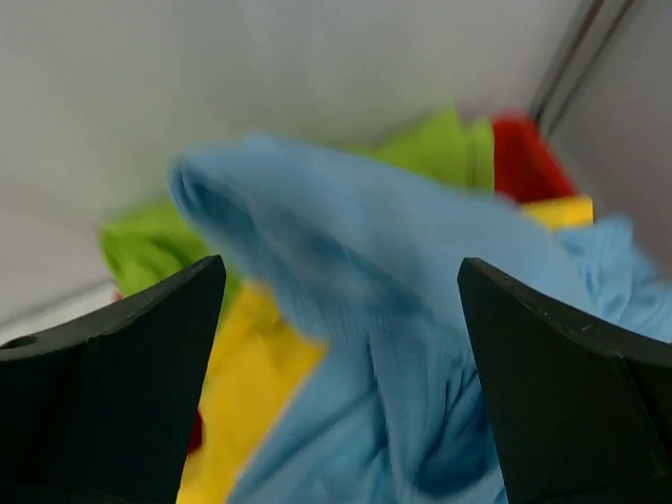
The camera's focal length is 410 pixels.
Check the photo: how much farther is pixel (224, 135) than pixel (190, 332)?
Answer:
0.205 metres
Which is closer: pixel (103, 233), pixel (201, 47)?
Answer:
pixel (201, 47)
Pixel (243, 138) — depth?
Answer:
0.333 metres
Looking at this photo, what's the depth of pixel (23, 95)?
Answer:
0.246 metres
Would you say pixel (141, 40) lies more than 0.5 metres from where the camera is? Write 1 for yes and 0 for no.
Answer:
0
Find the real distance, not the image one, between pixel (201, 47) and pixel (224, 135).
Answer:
0.076 metres
